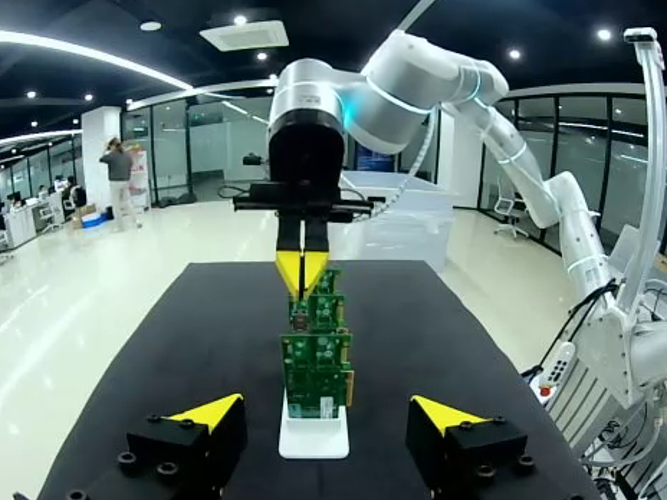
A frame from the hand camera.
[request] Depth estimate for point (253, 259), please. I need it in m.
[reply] 3.0m
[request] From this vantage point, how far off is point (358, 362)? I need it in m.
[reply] 0.4m
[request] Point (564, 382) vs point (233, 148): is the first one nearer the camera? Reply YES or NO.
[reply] YES
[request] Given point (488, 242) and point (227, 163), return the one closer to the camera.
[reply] point (488, 242)
